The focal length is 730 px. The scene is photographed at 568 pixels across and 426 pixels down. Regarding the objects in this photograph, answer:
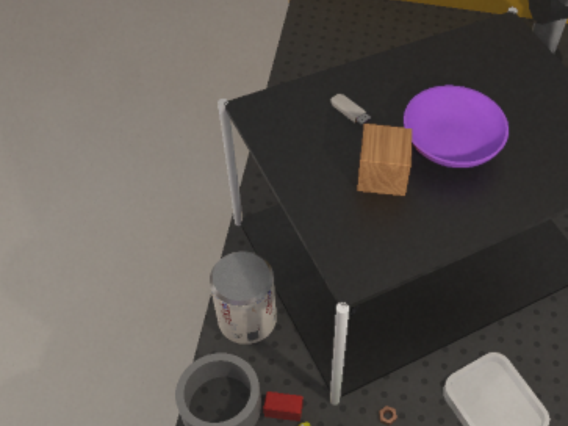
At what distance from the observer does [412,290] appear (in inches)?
37.86

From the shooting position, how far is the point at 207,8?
7.363ft

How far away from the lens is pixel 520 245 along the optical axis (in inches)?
39.34

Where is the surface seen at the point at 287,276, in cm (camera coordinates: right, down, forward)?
(0.5, 8.6, 98.0)

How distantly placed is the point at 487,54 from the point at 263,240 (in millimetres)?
387

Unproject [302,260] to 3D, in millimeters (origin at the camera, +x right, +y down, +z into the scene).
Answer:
(27, 66, 994)

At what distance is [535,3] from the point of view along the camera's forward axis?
1.108m

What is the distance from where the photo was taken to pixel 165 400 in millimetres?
1526

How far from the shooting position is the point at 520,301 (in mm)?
946

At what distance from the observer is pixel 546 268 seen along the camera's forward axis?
975 millimetres

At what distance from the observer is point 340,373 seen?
80.5cm

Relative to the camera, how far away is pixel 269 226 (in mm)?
1029

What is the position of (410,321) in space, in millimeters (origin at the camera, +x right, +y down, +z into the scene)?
(166, 143, 934)
